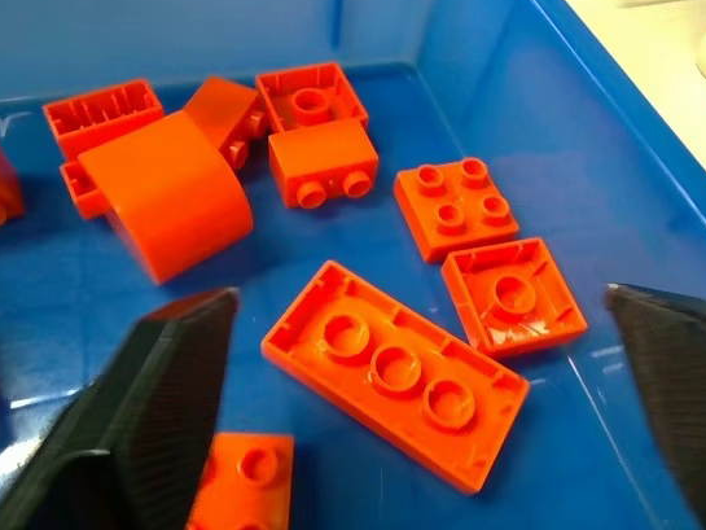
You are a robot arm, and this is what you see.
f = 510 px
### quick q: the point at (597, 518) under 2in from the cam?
no

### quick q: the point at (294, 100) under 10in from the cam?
yes

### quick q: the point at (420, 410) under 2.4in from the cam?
no

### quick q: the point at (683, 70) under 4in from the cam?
no

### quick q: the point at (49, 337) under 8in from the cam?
yes

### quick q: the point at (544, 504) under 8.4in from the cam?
yes

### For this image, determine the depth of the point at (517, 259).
approximately 6.2in

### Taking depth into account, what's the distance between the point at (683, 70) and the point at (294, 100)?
approximately 7.8in

